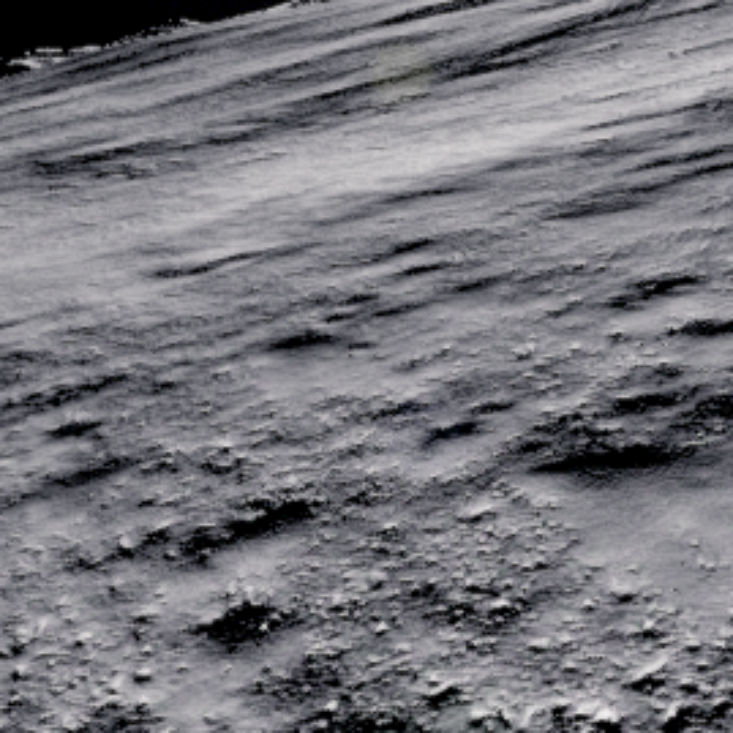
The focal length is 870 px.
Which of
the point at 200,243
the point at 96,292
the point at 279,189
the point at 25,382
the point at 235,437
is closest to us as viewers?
the point at 235,437

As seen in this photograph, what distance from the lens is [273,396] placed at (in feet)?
26.1

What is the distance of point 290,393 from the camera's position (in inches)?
312

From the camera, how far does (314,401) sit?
7611mm

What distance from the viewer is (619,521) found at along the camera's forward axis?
499cm

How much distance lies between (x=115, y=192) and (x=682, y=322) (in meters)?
18.7

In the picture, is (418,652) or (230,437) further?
(230,437)

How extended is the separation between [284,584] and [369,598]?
599mm

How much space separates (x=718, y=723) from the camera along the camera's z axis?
12.1 ft

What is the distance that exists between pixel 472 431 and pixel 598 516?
145 centimetres

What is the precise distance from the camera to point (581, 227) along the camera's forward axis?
33.1 feet

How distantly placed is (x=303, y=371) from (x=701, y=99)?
1064cm

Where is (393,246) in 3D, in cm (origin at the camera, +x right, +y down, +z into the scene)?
(37, -163, 1144)

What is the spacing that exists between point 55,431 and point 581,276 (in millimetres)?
5297

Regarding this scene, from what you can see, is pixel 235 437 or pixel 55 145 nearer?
pixel 235 437

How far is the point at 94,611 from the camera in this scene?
5726 mm

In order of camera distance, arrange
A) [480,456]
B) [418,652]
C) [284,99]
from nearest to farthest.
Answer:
[418,652], [480,456], [284,99]

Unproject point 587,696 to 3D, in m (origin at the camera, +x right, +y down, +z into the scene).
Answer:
(0.97, 1.39, 4.01)

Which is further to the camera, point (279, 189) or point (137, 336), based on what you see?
point (279, 189)

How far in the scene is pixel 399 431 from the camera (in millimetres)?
6687

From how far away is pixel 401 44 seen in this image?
1642 inches

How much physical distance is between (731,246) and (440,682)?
5.67m

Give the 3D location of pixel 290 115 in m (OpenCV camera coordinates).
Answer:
(-2.63, -8.76, 29.35)
